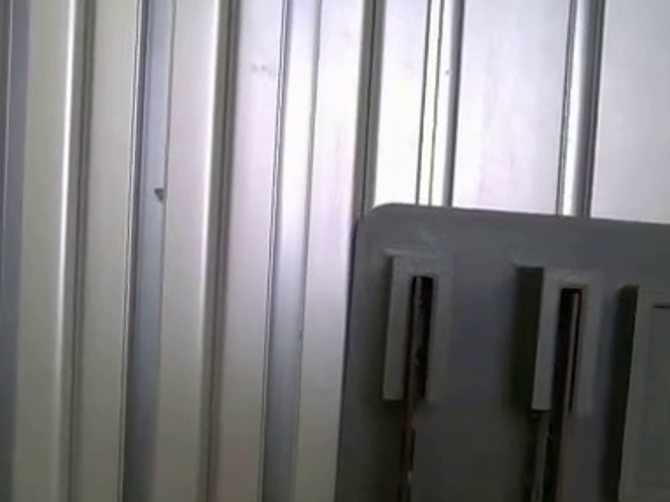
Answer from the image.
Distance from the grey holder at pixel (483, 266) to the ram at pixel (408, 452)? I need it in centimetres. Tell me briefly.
Best guess: 5.4 cm.
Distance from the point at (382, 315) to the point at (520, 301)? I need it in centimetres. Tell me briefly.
Best guess: 3.7 cm.
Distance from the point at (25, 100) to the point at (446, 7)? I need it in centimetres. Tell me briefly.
Best guess: 11.9 cm.
